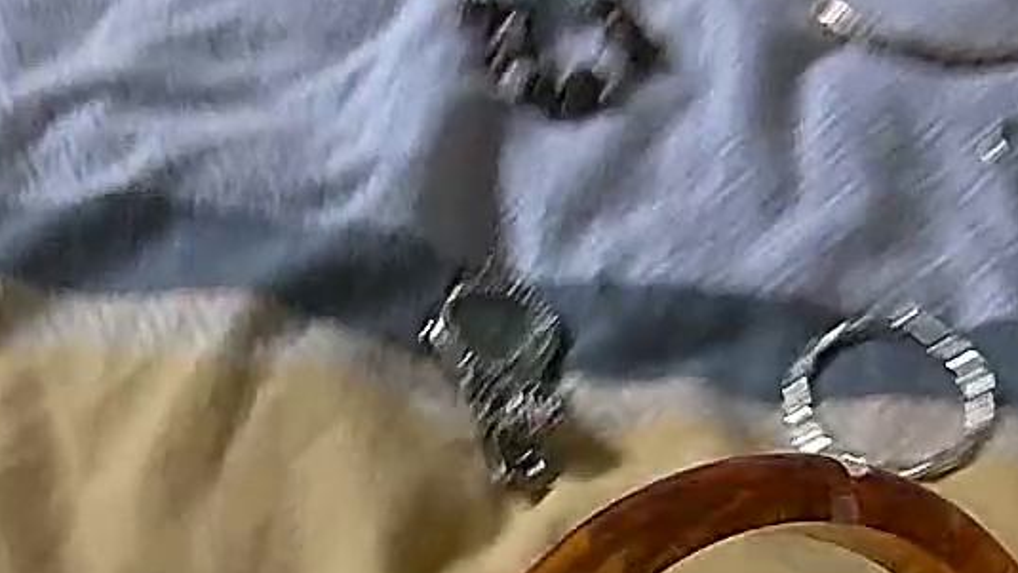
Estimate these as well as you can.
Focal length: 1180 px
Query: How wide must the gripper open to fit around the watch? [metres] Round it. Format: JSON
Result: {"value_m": 0.02}
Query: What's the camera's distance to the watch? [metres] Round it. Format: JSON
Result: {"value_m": 0.22}
